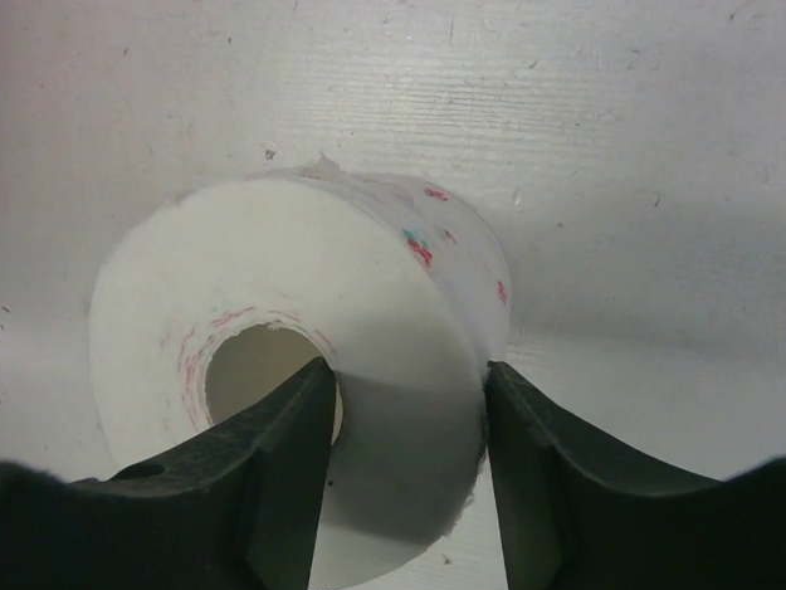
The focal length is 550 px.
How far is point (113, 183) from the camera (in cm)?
26.8
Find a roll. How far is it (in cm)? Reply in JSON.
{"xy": [311, 261], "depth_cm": 12.7}
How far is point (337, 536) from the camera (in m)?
0.142
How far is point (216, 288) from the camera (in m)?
0.134
